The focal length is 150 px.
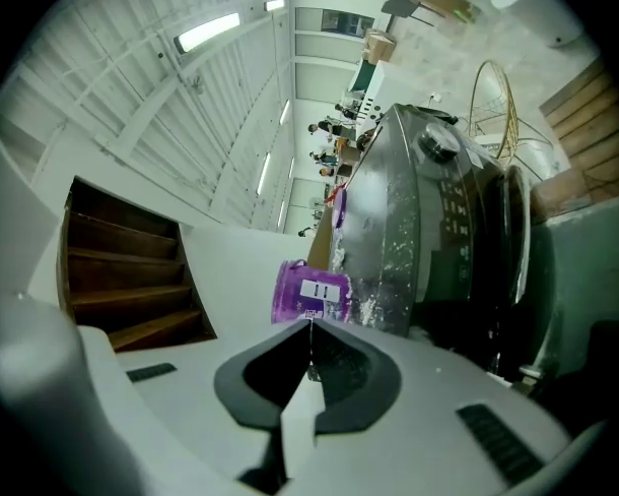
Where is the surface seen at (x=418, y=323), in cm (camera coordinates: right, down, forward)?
(11.5, 8.1, 13.4)

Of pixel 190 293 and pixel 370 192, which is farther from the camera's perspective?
pixel 190 293

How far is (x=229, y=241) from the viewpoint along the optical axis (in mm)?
1588

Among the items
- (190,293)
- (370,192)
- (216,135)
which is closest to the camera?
(370,192)

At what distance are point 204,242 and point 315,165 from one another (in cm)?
399.4

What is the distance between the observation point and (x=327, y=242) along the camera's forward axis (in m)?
1.19

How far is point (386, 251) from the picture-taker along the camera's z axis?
8.28 inches

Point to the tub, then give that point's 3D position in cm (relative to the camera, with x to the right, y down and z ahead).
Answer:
(310, 292), at (0.1, 9.2, 31.3)

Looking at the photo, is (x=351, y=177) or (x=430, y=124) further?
(x=351, y=177)

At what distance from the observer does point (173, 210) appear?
1.24 metres

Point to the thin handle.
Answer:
(296, 414)

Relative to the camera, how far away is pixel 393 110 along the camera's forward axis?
0.20 metres

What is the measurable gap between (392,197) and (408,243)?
0.09 metres

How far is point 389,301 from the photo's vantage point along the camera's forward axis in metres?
0.18

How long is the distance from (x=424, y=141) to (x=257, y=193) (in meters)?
3.70

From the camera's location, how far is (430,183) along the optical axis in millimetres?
155

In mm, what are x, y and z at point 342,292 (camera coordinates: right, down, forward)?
(72, 97, 327)

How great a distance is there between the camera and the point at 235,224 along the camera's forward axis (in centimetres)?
313.1

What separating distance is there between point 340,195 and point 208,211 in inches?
81.28
